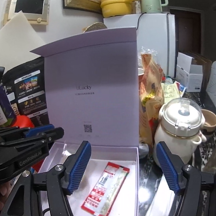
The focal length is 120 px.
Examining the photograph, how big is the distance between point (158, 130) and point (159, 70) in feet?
0.380

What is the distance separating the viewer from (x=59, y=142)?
11.81 inches

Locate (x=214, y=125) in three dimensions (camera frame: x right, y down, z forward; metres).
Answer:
(0.280, 0.045, 0.231)

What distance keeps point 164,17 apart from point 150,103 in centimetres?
73.9

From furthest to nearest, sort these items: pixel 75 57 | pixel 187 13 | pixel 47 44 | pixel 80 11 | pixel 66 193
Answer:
pixel 187 13, pixel 80 11, pixel 75 57, pixel 47 44, pixel 66 193

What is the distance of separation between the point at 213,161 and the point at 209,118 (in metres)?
0.167

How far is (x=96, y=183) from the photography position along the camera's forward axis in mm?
246

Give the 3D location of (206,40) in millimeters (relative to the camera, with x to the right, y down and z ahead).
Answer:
(2481, -1796, 2031)

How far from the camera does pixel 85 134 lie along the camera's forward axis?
0.275 metres

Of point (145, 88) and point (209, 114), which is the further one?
point (209, 114)

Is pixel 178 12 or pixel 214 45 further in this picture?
pixel 178 12

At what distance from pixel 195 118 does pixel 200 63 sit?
0.490 metres

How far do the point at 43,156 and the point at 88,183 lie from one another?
0.188m

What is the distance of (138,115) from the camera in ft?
0.784

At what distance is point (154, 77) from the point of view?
8.05 inches

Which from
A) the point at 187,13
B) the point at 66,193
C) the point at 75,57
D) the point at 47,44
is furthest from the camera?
the point at 187,13

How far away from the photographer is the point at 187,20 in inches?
86.58

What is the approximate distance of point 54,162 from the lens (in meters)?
0.285

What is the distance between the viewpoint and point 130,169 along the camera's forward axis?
0.263 metres

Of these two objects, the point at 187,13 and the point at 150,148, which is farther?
the point at 187,13

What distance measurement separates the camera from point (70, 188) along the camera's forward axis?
6.6 centimetres

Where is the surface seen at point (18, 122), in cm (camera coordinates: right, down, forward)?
(-21.7, 3.2, 23.5)

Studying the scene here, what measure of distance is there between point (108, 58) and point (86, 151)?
18.5 cm
